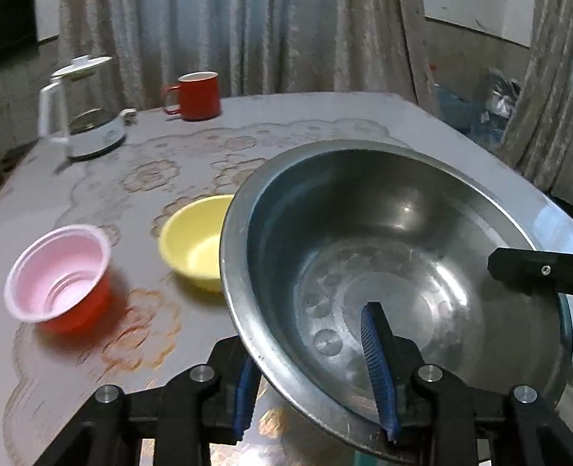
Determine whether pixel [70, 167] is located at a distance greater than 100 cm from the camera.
no
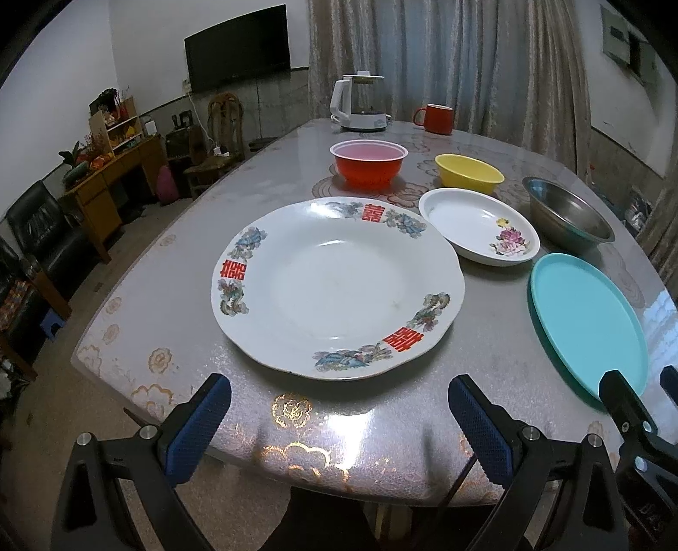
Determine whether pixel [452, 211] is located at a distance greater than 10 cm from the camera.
yes
